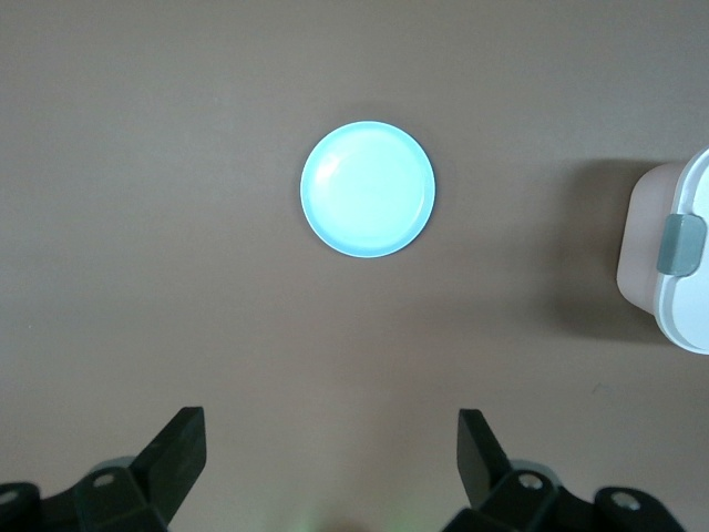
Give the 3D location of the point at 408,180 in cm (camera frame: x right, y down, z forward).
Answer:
(6.9, -12.5, 59.2)

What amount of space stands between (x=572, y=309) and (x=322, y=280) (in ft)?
1.20

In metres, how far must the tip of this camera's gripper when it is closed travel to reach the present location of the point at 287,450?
0.58

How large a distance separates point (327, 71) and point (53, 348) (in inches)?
23.51

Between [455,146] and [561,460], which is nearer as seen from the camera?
[455,146]

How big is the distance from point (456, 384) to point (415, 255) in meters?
0.21

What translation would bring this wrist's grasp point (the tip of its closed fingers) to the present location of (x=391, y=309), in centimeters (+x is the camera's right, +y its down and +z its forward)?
(6.0, -0.5, 47.1)

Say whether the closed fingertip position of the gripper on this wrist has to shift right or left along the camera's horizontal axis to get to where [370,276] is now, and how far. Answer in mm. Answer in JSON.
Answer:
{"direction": "right", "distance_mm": 29}

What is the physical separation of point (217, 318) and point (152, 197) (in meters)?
0.20

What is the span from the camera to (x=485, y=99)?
578 millimetres

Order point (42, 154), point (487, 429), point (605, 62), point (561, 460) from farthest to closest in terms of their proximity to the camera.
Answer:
1. point (561, 460)
2. point (42, 154)
3. point (605, 62)
4. point (487, 429)

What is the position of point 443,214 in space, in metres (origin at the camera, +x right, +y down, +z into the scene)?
(0.121, -0.080, 0.608)

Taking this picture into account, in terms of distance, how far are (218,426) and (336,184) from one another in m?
0.42

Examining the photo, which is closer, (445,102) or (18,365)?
(445,102)

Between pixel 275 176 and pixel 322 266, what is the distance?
14.5 cm

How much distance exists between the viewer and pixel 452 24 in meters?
0.56

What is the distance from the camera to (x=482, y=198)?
60.1 centimetres

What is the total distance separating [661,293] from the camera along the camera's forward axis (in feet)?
1.53

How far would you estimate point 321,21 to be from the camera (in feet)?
1.87

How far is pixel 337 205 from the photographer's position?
604mm

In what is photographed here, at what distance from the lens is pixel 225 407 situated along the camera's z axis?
0.68 meters

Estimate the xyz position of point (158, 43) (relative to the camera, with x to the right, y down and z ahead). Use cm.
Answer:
(-27.4, -31.2, 58.5)

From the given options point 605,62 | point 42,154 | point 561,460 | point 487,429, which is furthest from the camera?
point 561,460

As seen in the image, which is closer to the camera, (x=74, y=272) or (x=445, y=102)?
(x=445, y=102)

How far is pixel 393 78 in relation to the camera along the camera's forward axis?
57.8 centimetres

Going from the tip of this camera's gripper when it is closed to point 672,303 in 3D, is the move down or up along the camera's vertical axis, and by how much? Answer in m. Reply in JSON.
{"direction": "up", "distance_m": 0.027}

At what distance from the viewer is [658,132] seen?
0.57 metres
